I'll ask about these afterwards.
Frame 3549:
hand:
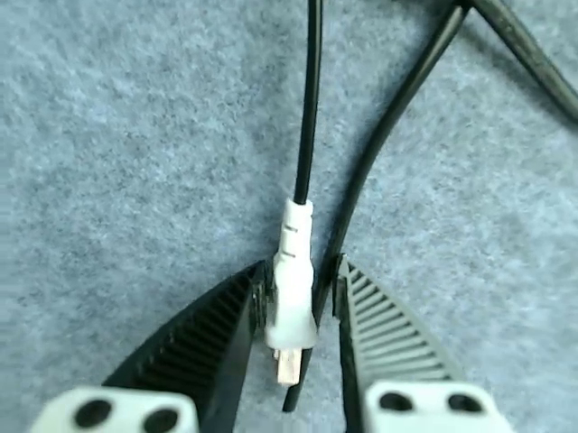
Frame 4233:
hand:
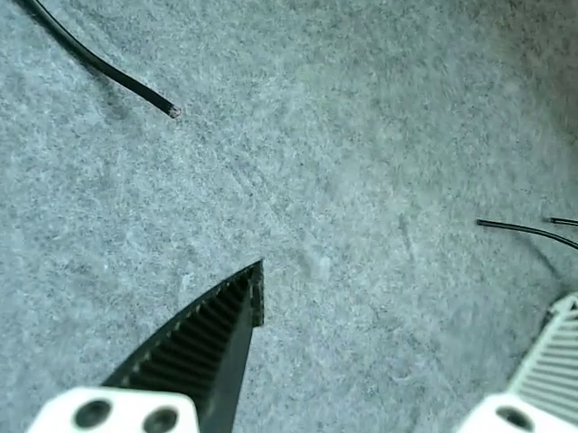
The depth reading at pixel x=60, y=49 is 18.4 cm.
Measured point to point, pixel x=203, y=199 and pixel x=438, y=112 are 16.2 cm apart.
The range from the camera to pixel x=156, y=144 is 20.0 cm.
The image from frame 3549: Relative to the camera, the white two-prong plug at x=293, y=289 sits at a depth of 11.3 cm.
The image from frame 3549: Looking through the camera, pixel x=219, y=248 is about 12.2 cm away.
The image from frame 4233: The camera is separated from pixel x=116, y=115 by 19.3 cm.
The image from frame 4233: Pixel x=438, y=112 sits 26.5 cm from the camera.
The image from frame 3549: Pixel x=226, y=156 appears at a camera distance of 11.3 cm.
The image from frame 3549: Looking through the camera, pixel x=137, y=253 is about 12.4 cm away.
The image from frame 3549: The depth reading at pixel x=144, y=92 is 10.8 cm.
